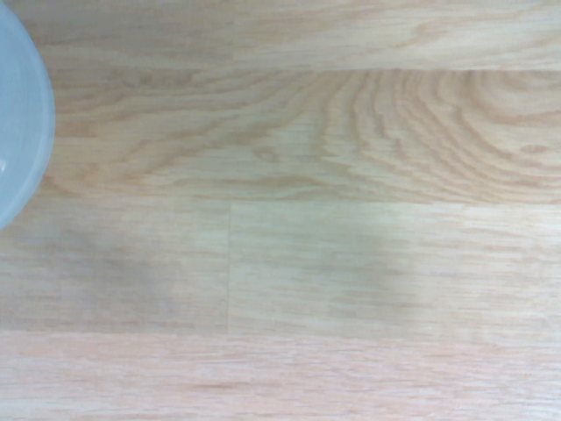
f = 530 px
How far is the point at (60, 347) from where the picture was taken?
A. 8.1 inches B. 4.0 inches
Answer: A
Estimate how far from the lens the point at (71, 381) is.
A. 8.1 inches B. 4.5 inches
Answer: A
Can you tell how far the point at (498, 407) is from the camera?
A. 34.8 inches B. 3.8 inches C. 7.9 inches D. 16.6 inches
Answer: C
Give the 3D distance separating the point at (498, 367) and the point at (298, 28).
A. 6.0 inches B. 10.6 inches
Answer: A
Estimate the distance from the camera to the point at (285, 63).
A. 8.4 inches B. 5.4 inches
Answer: A
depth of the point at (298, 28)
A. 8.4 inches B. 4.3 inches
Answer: A
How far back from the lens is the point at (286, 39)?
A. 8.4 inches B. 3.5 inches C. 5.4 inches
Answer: A
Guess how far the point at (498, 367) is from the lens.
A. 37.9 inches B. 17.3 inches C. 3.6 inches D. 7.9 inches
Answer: D
